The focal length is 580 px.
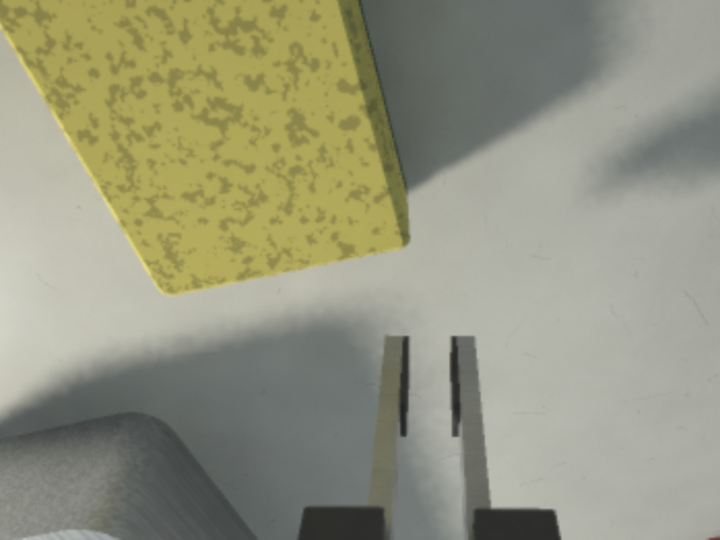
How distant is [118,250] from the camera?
0.18m

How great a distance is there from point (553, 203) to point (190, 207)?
0.329ft

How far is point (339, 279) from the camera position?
185 millimetres

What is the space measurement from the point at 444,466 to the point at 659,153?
149mm

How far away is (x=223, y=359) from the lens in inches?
8.14

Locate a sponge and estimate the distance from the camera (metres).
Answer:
(199, 73), 0.122 metres

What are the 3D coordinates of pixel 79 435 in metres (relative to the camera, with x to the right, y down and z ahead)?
(-0.102, 0.061, 0.220)

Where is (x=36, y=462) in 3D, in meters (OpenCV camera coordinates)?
(-0.114, 0.069, 0.215)

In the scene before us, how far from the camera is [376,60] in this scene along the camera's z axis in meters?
0.15

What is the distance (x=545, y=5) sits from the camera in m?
0.14

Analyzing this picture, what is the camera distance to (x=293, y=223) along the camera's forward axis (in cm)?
14.0

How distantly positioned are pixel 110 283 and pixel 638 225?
0.17m

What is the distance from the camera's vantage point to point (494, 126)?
0.509 ft

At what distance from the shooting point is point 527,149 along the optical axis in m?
0.16
